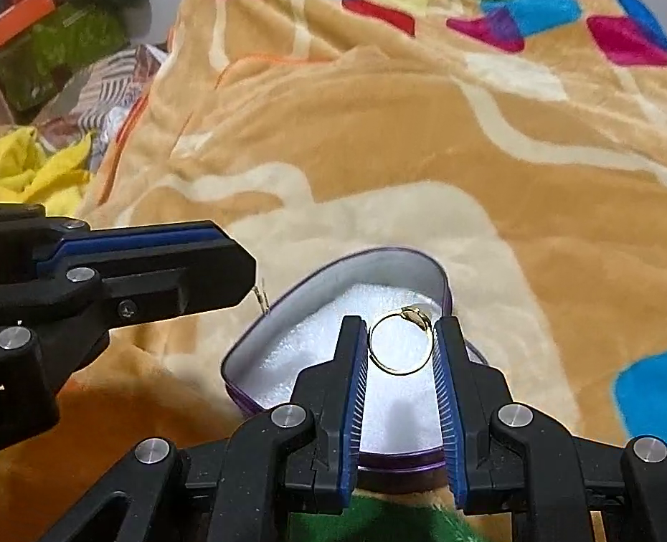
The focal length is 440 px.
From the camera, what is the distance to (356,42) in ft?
1.509

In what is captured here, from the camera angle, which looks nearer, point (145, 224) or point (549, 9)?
point (145, 224)

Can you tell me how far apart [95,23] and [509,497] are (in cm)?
186.8

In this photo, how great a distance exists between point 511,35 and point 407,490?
1.992 feet

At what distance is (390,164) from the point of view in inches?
9.95

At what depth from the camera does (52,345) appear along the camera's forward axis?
68 millimetres

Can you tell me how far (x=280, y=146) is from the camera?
282 millimetres

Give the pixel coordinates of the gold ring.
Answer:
[400, 342]

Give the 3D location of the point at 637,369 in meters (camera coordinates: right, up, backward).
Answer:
(0.125, -0.045, -0.151)

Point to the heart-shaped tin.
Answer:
[330,320]

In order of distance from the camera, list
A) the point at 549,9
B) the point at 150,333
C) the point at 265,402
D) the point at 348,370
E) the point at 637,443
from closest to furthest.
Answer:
the point at 637,443 → the point at 348,370 → the point at 265,402 → the point at 150,333 → the point at 549,9

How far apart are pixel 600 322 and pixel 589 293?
0.016 metres

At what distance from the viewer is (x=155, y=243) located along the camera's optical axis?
118 mm

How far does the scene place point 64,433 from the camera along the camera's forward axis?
0.552 feet

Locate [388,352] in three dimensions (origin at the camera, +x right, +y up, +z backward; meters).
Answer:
(0.021, -0.032, -0.170)

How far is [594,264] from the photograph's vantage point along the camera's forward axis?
7.41 inches

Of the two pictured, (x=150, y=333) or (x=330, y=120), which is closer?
(x=150, y=333)

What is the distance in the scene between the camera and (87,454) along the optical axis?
0.544 feet

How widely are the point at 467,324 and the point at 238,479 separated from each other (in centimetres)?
14.5
